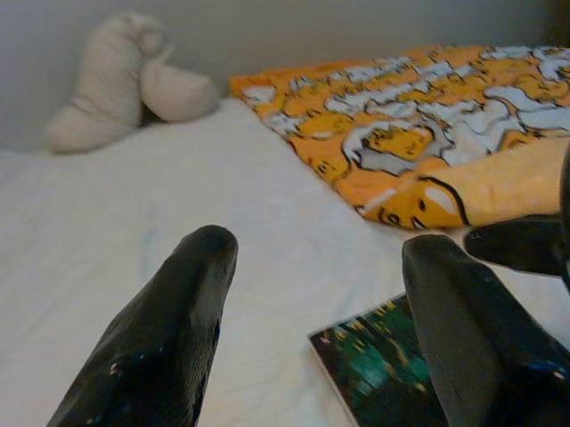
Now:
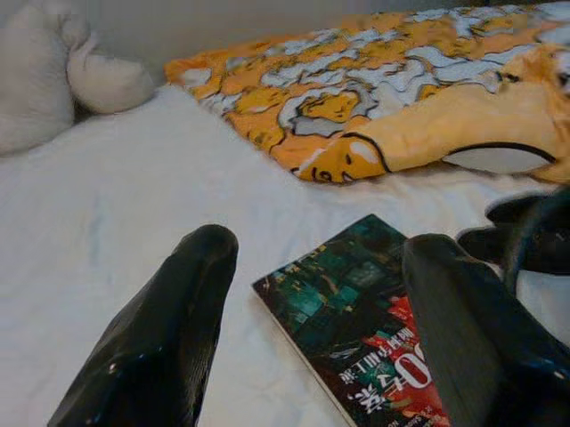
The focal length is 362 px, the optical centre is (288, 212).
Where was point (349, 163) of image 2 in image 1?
[422, 209]
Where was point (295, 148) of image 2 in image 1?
[361, 183]
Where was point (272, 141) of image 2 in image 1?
[335, 172]
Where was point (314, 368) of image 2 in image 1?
out of view
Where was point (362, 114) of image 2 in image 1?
[437, 155]
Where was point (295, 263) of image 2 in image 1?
[358, 319]
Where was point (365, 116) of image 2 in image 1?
[440, 157]
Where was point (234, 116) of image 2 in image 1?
[296, 140]
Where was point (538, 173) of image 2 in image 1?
out of view
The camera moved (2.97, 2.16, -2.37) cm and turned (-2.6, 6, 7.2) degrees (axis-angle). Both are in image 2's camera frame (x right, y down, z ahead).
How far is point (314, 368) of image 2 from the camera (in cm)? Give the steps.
In image 1: out of view, so can't triangulate
Estimated depth ≈ 24.6 cm
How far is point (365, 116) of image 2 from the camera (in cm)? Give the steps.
In image 1: (440, 157)
Lens distortion: small
Without the rotation = (440, 157) rotated by (2.6, -6, -7.2) degrees = (390, 127)
Disparity in x = 390 − 365 = 25 px
Pixels from centre = 390 − 288 = 102 px
Depth = (focal length × move right − pixels from centre × move ahead) / disparity = (362 × 2.97 − 102 × (-2.37)) / 25 = (1075.14 − (-241.74)) / 25 = 1316.88 / 25 = 52.7 cm
